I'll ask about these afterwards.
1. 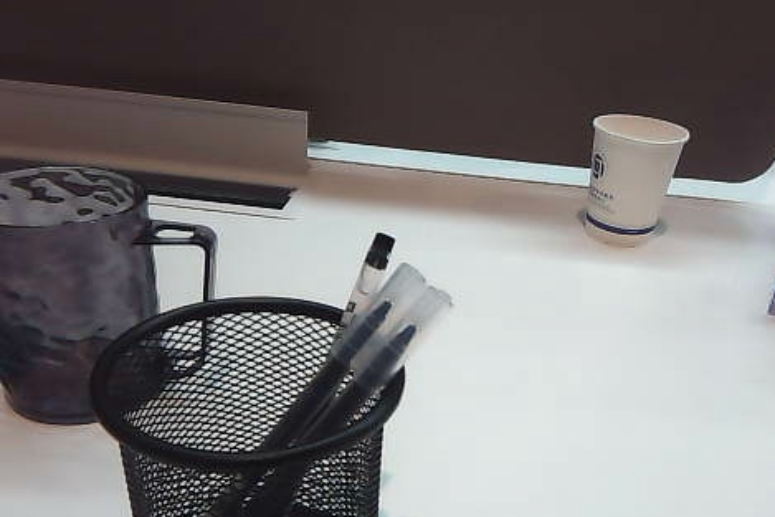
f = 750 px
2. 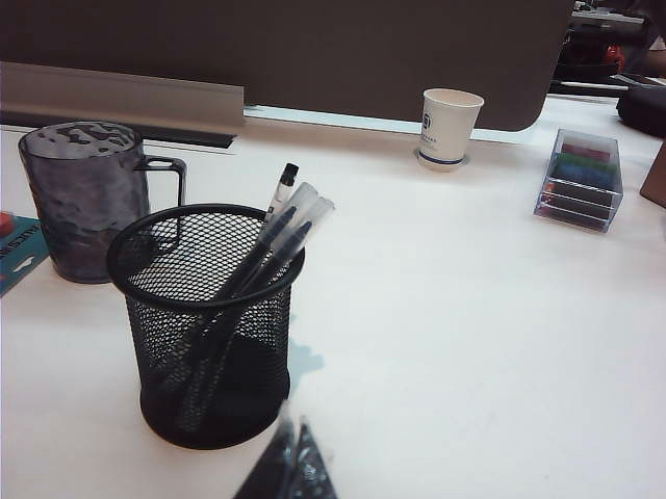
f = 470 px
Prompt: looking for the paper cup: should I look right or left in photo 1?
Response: right

